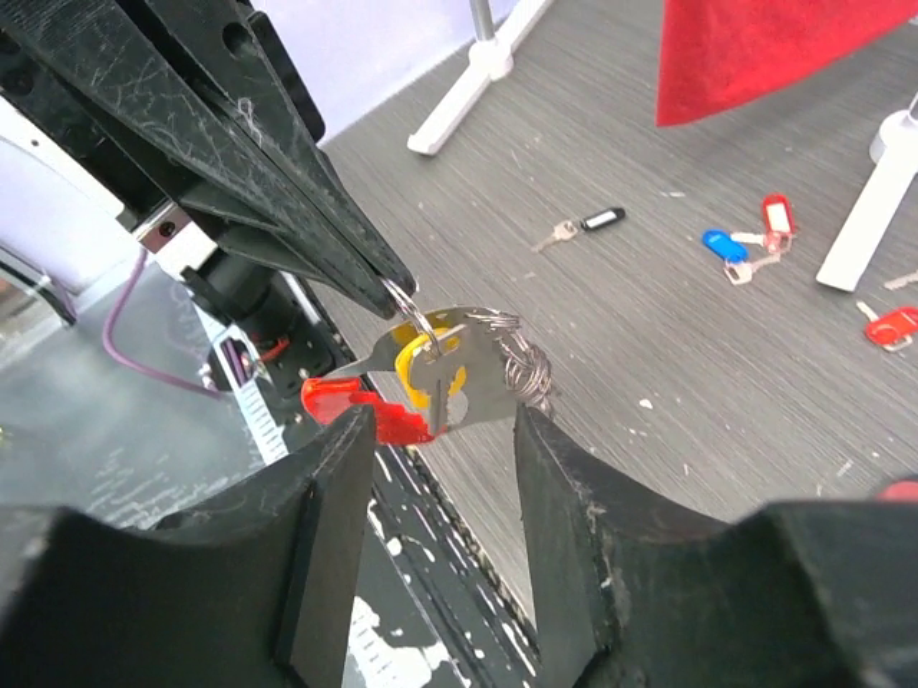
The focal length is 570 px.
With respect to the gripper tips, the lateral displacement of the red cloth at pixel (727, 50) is 21.2 centimetres right.
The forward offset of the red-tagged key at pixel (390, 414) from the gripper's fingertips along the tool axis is 2.0 centimetres.
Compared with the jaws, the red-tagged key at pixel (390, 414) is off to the left.
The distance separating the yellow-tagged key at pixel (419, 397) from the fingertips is 3.1 centimetres.
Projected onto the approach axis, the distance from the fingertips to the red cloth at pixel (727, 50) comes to 36.4 centimetres.
